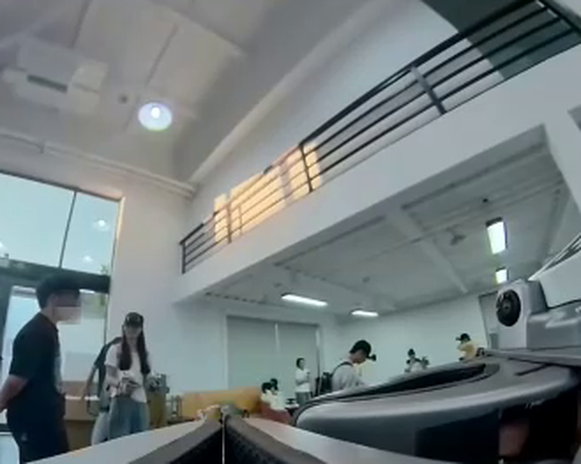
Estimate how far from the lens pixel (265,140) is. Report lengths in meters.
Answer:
4.09
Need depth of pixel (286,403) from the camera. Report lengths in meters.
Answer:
4.72
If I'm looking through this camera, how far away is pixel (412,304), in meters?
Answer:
5.72
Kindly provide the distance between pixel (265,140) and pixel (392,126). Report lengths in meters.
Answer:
2.00
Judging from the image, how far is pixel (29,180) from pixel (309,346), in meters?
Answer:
6.97
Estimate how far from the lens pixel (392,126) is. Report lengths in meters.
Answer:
2.65
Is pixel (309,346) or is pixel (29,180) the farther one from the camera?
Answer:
pixel (309,346)
